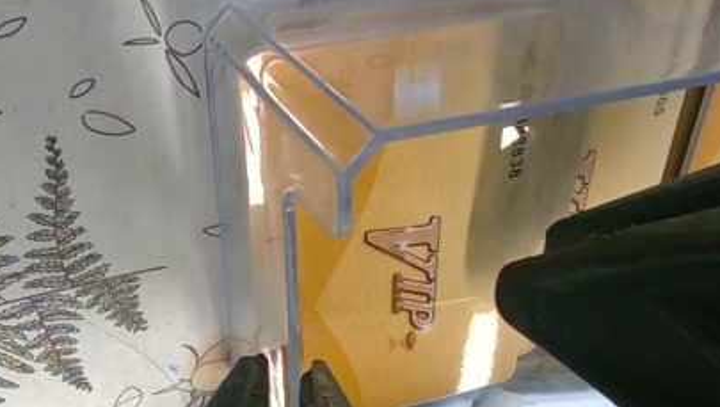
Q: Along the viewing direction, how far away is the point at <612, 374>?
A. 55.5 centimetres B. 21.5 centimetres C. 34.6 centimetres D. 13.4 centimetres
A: D
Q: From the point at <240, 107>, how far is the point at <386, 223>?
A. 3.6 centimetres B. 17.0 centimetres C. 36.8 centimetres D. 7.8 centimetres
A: A
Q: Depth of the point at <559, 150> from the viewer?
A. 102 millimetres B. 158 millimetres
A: B
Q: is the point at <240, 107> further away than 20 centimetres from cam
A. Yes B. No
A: B
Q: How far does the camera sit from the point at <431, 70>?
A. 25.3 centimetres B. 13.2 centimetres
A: B
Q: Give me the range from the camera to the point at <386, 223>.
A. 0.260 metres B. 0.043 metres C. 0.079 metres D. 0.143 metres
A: D
